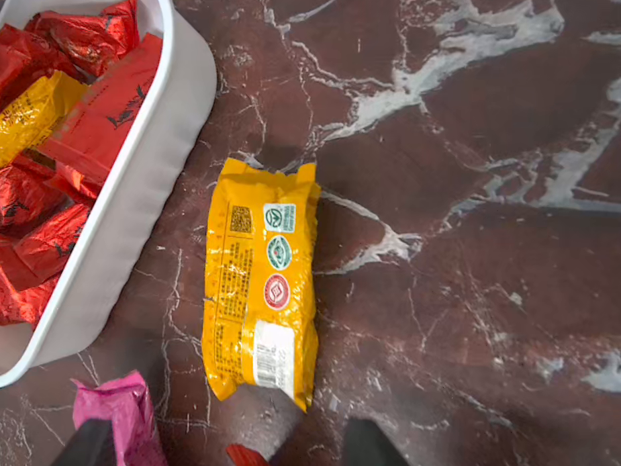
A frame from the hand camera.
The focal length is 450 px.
Query: How much distance separates the camera from the point at (340, 455)? Give it in centimeters. Roughly is fine.
Result: 24 centimeters.
Query: How much distance separates the camera from the storage box at (150, 199)? Give it in centimeters. Roughly is fine.
Result: 25 centimeters.
Query: How much distance separates the camera from the point at (84, 433)? Give it in centimeters. Roughly is fine.
Result: 8 centimeters.
Query: How much distance separates the camera from the point at (322, 381)? Give it in centimeters. Roughly is fine.
Result: 24 centimeters.
Query: How much distance separates the camera from the point at (313, 154)? Give it in centimeters. Roughly is fine.
Result: 25 centimeters.
Query: How much distance separates the camera from the point at (465, 460)? Give it in centimeters. Roughly is fine.
Result: 22 centimeters.
Query: What's the range from the camera to the point at (537, 353)? Give it in centimeters. Roughly is fine.
Result: 21 centimeters.
Query: distance camera the point at (455, 105)
Give it in centimeters. Roughly is fine.
Result: 23 centimeters.
